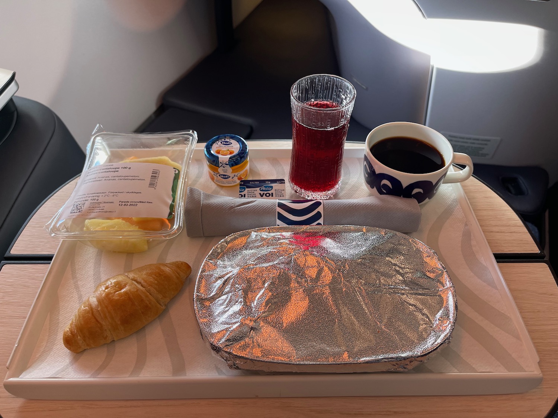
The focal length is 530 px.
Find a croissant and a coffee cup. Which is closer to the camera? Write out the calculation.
Croissant: at (124, 305), depth ≈ 37.2 cm
Coffee cup: at (410, 161), depth ≈ 44.5 cm
Compare the depths: 37.2 < 44.5
Answer: croissant
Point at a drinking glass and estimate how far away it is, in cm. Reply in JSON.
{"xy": [318, 133], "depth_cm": 42.9}
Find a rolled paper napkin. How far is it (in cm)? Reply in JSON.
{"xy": [265, 214], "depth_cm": 42.8}
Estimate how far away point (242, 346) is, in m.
0.341
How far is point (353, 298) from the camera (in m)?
0.369
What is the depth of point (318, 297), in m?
0.369
